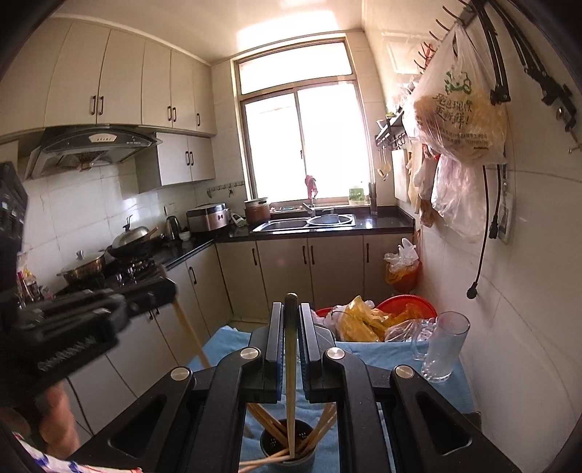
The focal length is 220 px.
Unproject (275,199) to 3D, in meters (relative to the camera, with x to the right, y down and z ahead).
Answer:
(-0.114, -0.504, 2.125)

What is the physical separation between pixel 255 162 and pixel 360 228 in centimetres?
127.7

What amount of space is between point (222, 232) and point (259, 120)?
1.150 meters

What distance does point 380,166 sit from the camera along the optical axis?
1600mm

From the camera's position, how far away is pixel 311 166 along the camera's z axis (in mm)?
1912

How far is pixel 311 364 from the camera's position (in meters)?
0.074

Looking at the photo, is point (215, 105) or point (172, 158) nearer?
point (172, 158)

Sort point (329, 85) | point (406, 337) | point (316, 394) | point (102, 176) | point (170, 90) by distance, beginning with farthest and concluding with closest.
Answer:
1. point (329, 85)
2. point (170, 90)
3. point (102, 176)
4. point (406, 337)
5. point (316, 394)

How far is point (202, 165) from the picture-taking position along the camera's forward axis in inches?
73.03

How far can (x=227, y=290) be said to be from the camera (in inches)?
71.51

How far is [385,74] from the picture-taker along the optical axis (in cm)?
114.3

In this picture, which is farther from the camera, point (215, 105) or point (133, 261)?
point (215, 105)

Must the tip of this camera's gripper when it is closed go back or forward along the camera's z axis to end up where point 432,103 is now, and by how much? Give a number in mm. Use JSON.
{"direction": "forward", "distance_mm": 177}

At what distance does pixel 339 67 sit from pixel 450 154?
187.9cm

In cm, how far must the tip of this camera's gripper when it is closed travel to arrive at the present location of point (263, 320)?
178.9

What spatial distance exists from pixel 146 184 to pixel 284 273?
50.88 inches

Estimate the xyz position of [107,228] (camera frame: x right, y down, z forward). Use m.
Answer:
(-1.281, -0.161, 1.208)

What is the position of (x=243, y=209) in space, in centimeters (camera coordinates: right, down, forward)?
(-42.8, -40.3, 211.6)

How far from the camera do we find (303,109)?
5.721ft

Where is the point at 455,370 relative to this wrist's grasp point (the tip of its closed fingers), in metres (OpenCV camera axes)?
(0.398, 0.245, 0.230)

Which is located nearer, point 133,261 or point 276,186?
point 133,261

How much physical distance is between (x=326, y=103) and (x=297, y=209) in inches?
40.74

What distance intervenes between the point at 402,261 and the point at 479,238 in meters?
0.686

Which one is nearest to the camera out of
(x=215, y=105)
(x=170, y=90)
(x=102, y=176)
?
(x=102, y=176)

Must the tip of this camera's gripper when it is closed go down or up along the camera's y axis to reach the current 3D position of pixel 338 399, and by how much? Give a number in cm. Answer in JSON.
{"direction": "down", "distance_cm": 1.7}

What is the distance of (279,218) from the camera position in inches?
79.30

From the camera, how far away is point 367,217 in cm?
160.3
